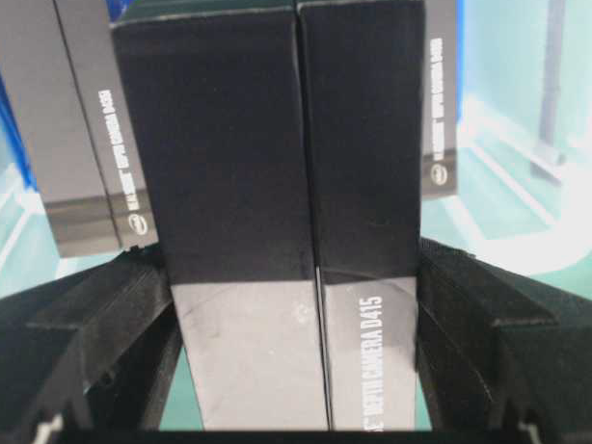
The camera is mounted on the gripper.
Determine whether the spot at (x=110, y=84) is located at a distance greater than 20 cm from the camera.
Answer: yes
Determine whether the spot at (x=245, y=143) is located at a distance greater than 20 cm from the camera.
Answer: no
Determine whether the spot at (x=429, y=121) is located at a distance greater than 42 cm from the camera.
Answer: no
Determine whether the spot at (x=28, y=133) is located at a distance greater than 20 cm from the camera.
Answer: yes
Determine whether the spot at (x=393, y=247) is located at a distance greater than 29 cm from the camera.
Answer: no
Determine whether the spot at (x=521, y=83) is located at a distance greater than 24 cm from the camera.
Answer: yes
